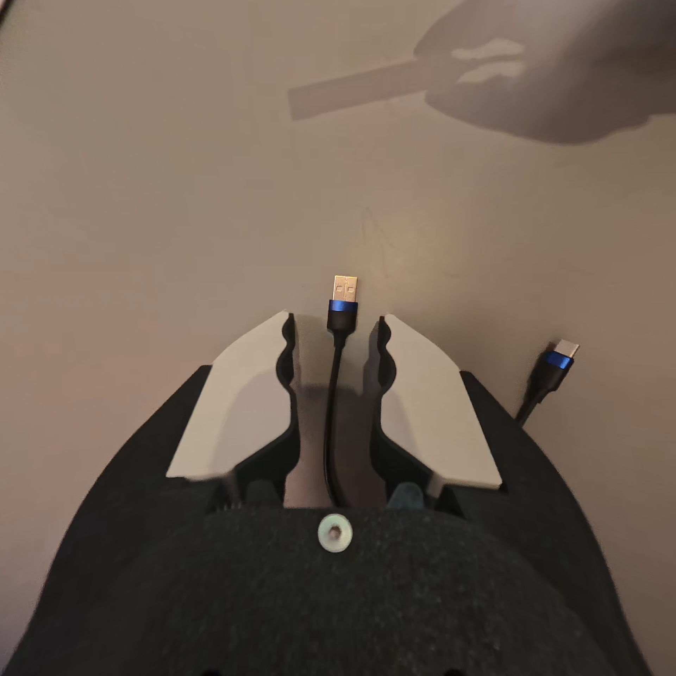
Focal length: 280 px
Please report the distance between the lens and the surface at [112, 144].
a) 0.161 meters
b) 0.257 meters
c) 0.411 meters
a
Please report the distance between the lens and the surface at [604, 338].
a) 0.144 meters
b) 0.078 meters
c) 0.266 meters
a
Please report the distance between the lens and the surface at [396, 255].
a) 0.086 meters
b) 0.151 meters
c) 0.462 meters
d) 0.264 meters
b
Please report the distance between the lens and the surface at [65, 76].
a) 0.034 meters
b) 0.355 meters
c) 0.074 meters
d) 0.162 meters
d
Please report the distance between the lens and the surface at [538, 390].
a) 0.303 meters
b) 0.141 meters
b
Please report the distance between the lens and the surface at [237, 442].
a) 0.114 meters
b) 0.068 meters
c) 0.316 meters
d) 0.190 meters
b
